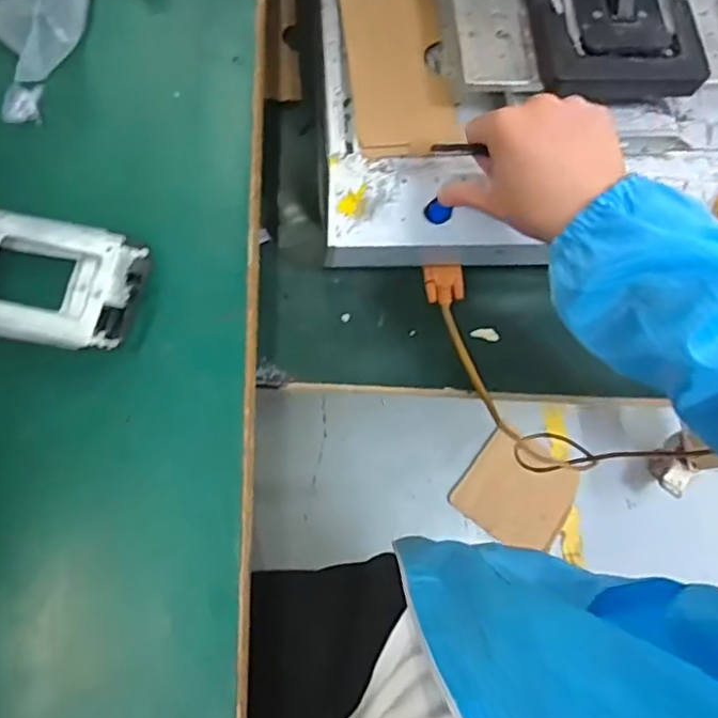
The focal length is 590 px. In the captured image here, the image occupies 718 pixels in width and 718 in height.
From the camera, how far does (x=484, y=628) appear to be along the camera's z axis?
40.7cm

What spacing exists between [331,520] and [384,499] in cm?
10.6

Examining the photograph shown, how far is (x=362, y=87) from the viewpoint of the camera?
0.475 m

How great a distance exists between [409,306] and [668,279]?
9.20 inches

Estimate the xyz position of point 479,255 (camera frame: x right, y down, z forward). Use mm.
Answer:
(101, -91, 530)

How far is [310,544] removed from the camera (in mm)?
1090

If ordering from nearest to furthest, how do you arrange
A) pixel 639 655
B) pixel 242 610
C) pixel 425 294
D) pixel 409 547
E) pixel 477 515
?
pixel 639 655 → pixel 242 610 → pixel 425 294 → pixel 409 547 → pixel 477 515

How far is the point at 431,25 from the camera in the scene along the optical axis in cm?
49.6

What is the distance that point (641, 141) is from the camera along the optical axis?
47.3 cm

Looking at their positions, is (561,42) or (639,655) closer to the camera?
(639,655)

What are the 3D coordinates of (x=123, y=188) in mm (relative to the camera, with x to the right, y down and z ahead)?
(-169, -121, 398)

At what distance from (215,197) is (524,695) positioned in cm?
35.5

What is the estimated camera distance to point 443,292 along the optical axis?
0.535 m

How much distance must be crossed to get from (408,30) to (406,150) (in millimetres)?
115

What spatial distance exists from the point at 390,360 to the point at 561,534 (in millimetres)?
759

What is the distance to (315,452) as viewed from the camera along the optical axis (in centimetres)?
111.1

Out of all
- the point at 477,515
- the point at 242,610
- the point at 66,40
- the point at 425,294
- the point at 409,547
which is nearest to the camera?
the point at 242,610

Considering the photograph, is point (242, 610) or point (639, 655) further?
point (242, 610)

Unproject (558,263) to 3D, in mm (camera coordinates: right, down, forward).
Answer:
(118, -59, 377)

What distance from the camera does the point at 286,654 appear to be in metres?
0.516

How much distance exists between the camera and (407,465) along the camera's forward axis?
1140mm

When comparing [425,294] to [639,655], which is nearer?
[639,655]

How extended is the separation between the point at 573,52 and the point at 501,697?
0.416 metres
